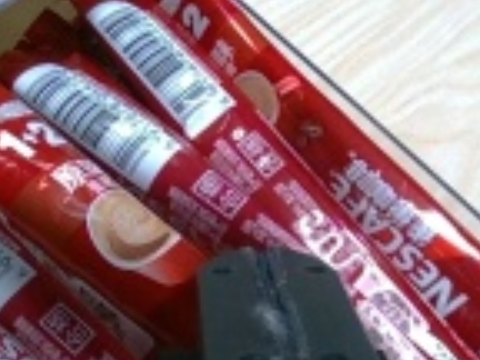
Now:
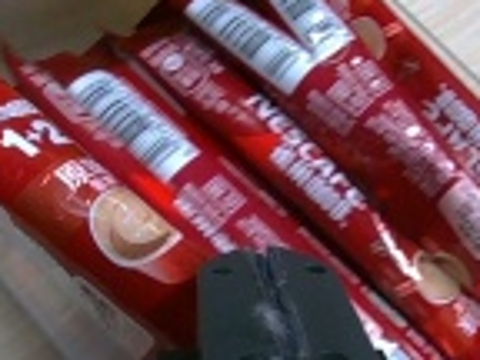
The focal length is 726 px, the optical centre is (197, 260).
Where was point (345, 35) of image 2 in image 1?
[222, 100]
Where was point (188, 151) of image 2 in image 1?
[21, 272]
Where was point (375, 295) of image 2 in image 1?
out of view
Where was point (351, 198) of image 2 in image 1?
hidden
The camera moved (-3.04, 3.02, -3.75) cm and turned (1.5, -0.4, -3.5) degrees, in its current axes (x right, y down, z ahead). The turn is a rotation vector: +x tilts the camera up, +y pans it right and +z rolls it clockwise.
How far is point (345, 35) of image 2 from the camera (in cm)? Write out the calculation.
Same point in image 1: (222, 100)
Lens distortion: small
Without the rotation = (222, 100) rotated by (-1.5, 0.4, 3.5) degrees = (236, 122)
Shift in x = 236 - 345 = -109 px
Pixels from centre = 236 - 197 = 39 px
Depth = (focal length * move right - pixels from centre * move ahead) / shift = (726 * (-3.04) - 39 * (-3.75)) / (-109) = (-2207.04 - (-146.25)) / (-109) = -2060.79 / (-109) = 18.9 cm
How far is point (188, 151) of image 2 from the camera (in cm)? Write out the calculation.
Same point in image 1: (21, 272)
Lens distortion: small
Without the rotation = (21, 272) rotated by (-1.5, 0.4, 3.5) degrees = (25, 280)
Shift in x = 25 - 188 = -163 px
Pixels from centre = 25 - 197 = -172 px
Depth = (focal length * move right - pixels from centre * move ahead) / shift = (726 * (-3.04) - (-172) * (-3.75)) / (-163) = (-2207.04 - 645) / (-163) = -2852.04 / (-163) = 17.5 cm
